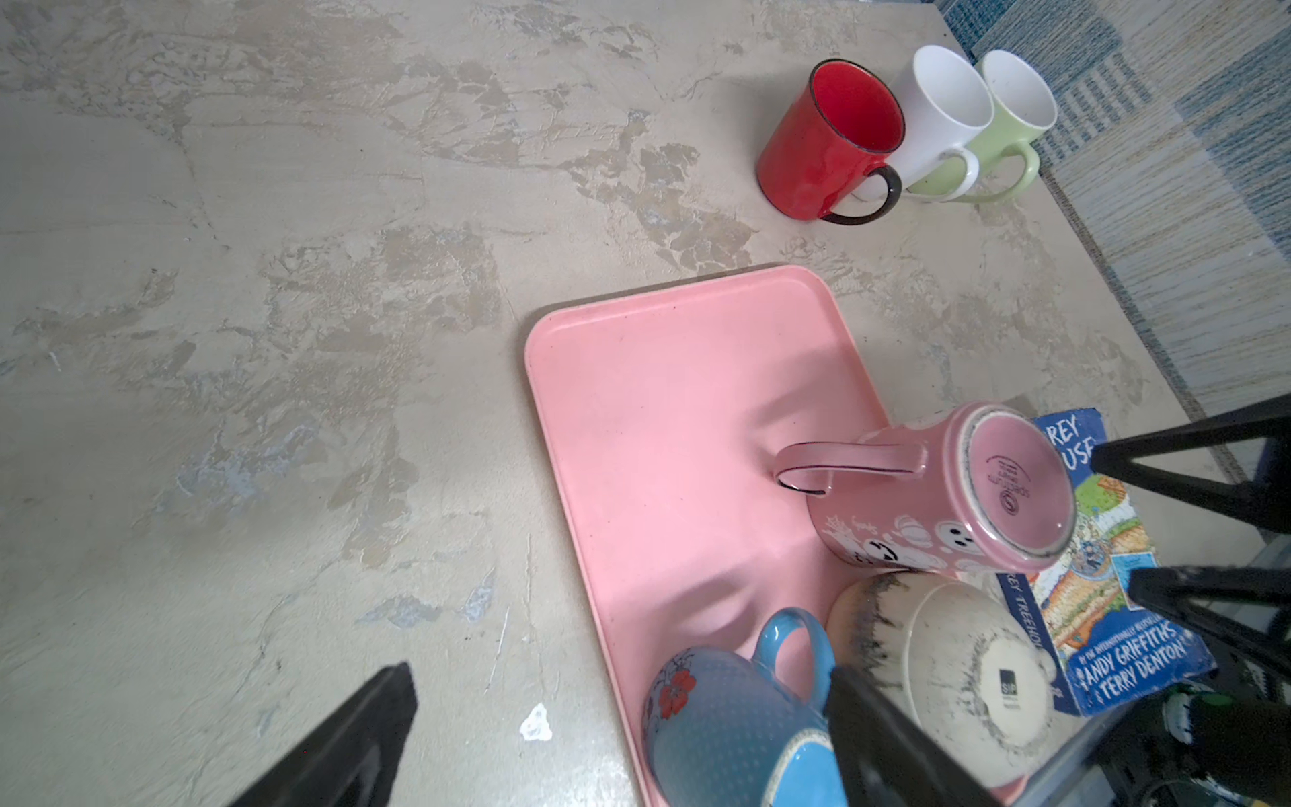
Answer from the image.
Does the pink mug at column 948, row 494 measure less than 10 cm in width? yes
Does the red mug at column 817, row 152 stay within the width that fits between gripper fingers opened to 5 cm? no
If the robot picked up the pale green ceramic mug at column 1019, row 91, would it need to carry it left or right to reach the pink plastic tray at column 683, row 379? left
